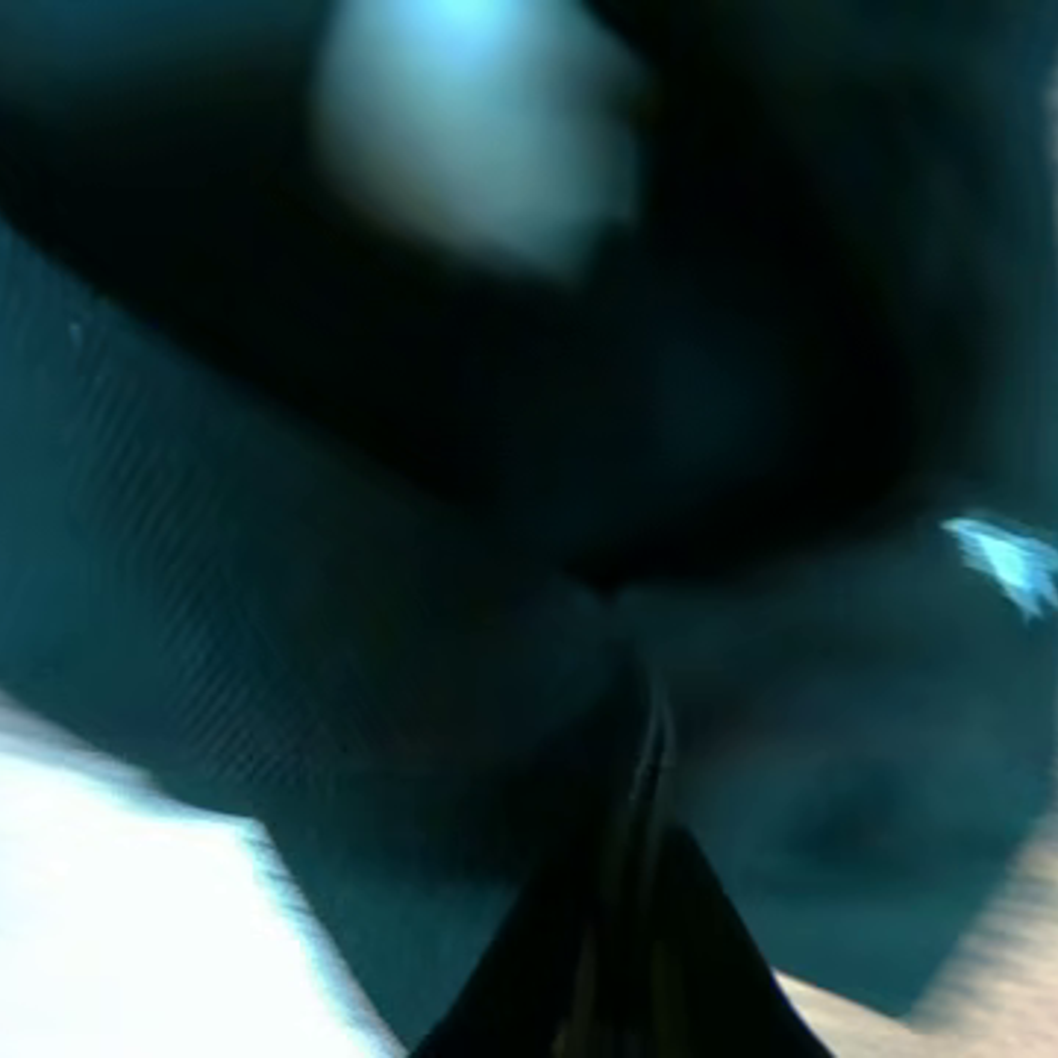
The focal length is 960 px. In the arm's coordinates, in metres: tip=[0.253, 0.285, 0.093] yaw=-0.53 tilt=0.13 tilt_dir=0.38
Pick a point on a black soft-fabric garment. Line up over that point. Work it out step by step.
Black soft-fabric garment: pixel (292, 486)
Going straight down, the gripper lands at: (581, 547)
Gap right in the picture: about -0.053 m
Gap up in the picture: about 0.014 m
Picture right, in the arm's axes = (cos(yaw), sin(yaw)) = (cos(-0.53), sin(-0.53)) = (0.863, -0.506)
Picture up, in the arm's axes = (-sin(yaw), cos(yaw)) = (0.506, 0.863)
Move = gap right * picture right + gap up * picture up = -0.053 * (0.863, -0.506) + 0.014 * (0.506, 0.863) = (-0.039, 0.039) m
Target = tip + move = (0.253, 0.285) + (-0.039, 0.039) = (0.214, 0.324) m
Distance to move = sqrt((-0.039)^2 + 0.039^2) = 0.055 m
Lined up before the move (within 0.02 m)? 0.055 >= 0.02, so no
